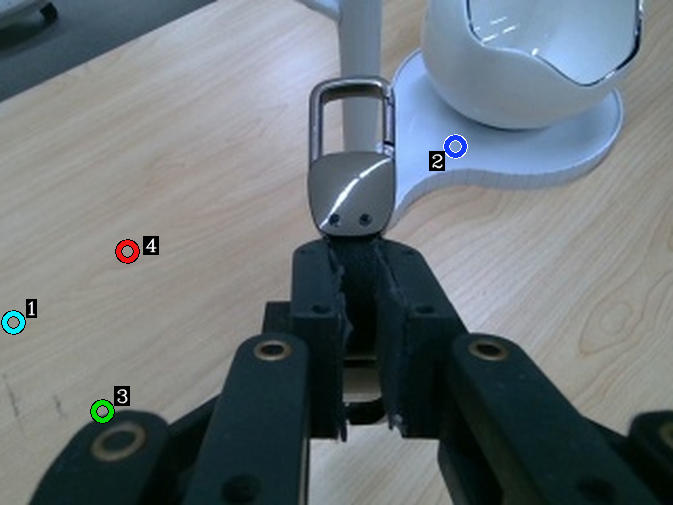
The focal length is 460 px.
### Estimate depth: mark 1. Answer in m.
0.272

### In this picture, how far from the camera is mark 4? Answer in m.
0.300

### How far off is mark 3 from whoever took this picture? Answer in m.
0.242

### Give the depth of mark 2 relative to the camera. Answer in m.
0.326

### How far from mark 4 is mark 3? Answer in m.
0.106

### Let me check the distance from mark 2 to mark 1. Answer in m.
0.314

